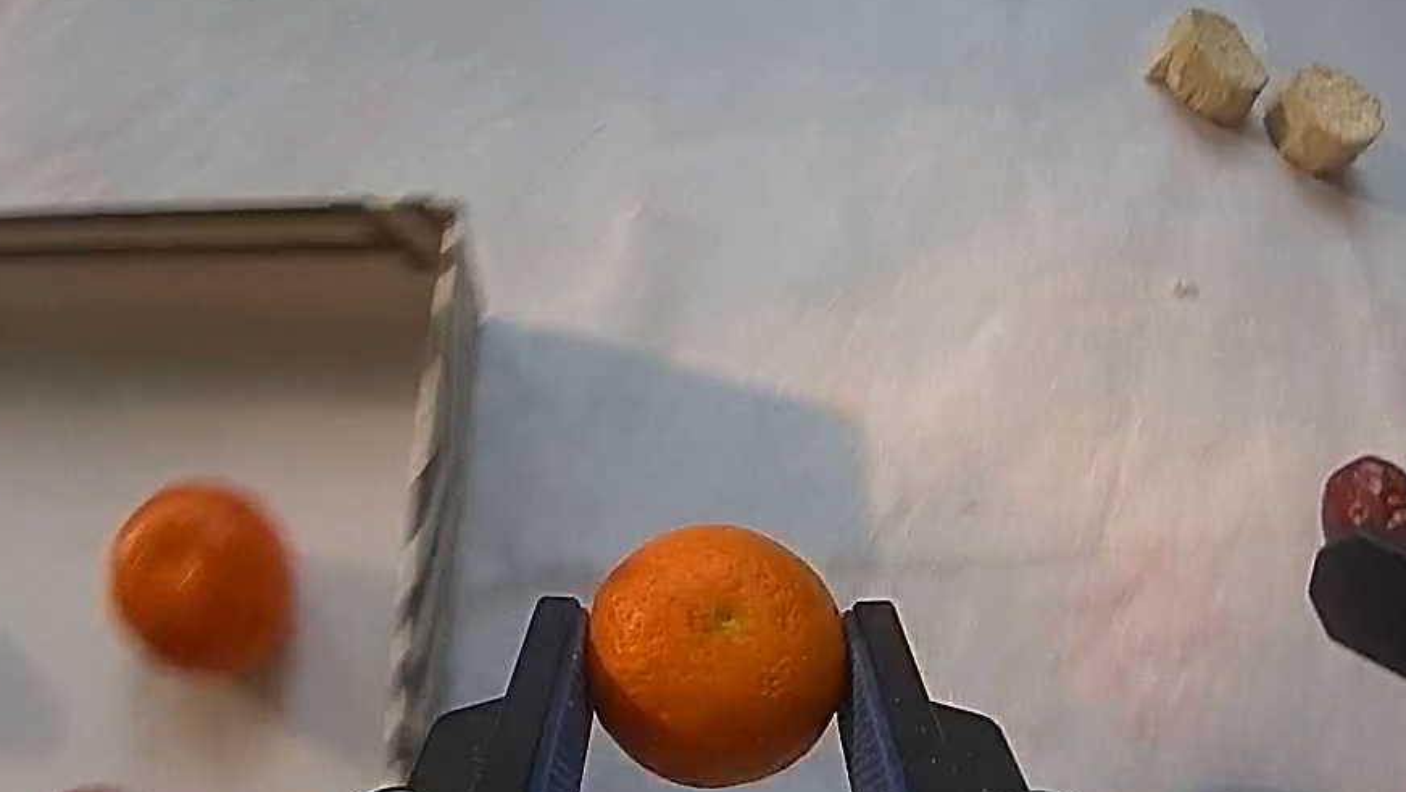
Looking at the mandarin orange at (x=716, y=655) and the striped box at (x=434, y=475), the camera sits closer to the mandarin orange.
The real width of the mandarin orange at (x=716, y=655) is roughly thirty millimetres.
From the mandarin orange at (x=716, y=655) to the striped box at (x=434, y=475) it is sixty-five millimetres.
